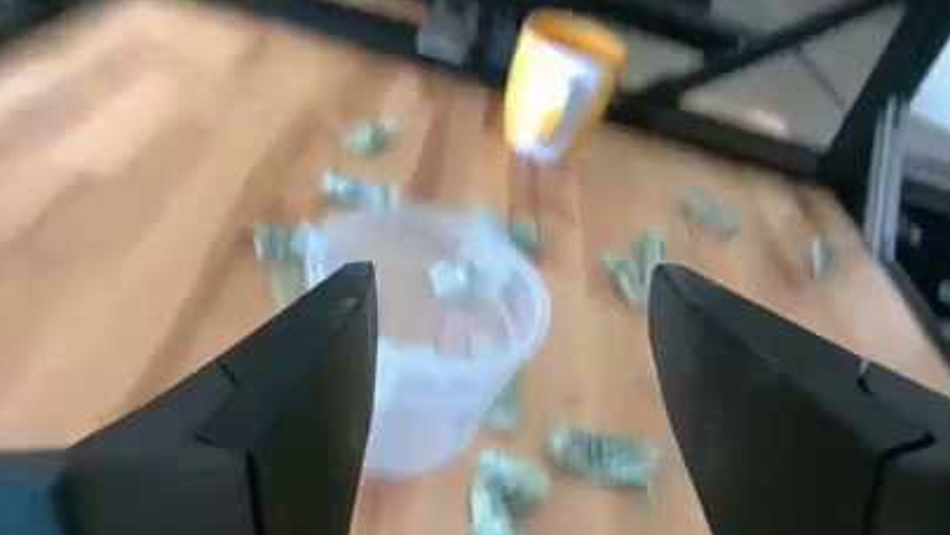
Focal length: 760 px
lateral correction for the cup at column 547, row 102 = right
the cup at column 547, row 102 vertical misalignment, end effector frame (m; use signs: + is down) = 0.083
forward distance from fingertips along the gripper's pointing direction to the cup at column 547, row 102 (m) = 0.410
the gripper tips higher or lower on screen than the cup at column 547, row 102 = lower
